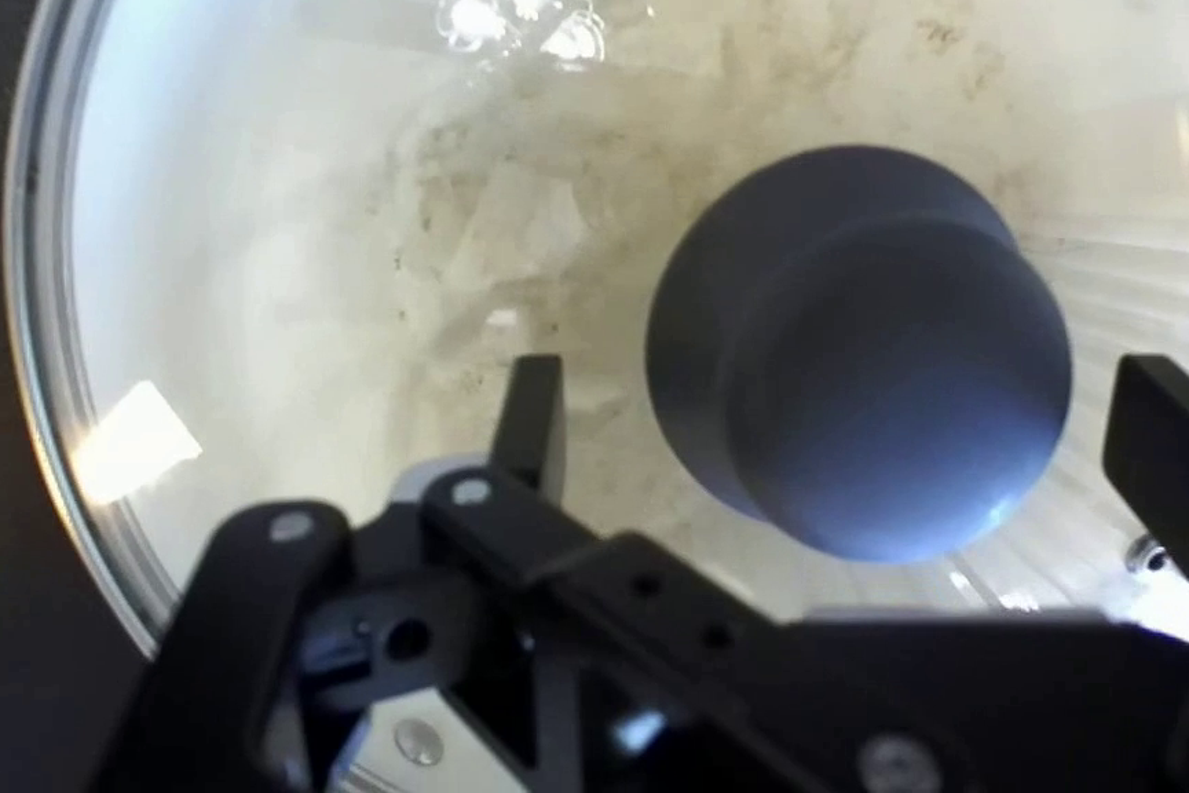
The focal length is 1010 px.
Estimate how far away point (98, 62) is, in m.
0.16
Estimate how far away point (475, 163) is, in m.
0.24
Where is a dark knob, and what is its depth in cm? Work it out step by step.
Pixel: (903, 394)
Edge pixels: (675, 253), (1053, 449)
Size in the image = sqrt((1053 - 675)^2 + (449 - 253)^2) = 426 px
Actual size ≈ 6.3 cm
Depth = focal length * actual size / size in the image = 1010 * 6.3 / 426 = 14.9 cm
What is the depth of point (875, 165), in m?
0.15
